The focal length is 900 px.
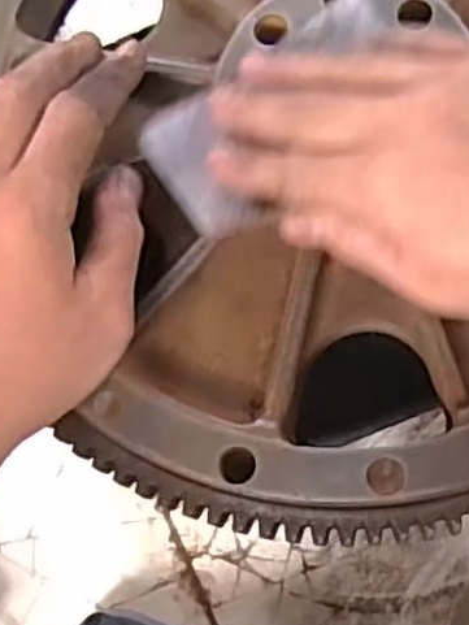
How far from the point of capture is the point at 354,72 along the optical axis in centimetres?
29.0

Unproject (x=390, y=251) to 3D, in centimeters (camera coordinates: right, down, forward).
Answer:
(4.9, -1.9, 28.1)

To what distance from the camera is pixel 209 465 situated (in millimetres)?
303

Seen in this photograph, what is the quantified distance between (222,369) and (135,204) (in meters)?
0.067

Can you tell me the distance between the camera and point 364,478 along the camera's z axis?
29.0 cm

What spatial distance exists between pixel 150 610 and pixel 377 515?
1.353 ft

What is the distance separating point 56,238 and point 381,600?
0.427 metres

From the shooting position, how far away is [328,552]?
2.086 feet

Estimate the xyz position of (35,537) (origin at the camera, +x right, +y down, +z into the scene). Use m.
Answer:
(-0.151, 0.173, 0.703)

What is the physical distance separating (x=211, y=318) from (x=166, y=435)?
0.157ft

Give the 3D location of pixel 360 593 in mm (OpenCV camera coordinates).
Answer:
(90, 201, 625)

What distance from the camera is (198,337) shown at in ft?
1.079

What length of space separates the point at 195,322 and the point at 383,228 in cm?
8.8

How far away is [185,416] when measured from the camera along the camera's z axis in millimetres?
307

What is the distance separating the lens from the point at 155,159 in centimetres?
33.5

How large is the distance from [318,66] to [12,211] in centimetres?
10.9

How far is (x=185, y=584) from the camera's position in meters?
0.660

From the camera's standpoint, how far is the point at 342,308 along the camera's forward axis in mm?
321
